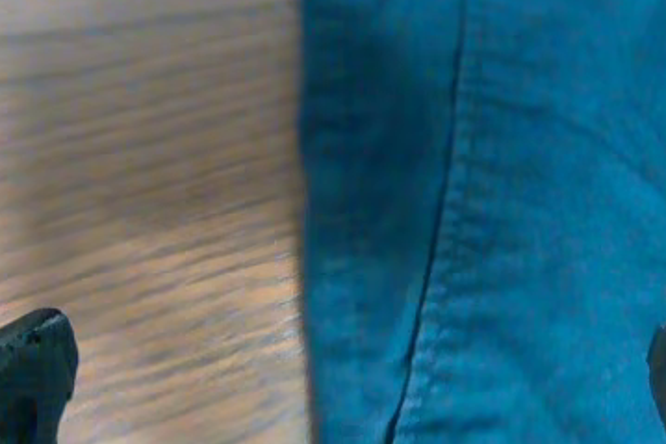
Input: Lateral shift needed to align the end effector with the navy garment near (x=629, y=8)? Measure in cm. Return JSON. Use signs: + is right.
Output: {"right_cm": 8.6}
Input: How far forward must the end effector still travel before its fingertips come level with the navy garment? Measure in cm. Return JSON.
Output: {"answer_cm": 12.5}
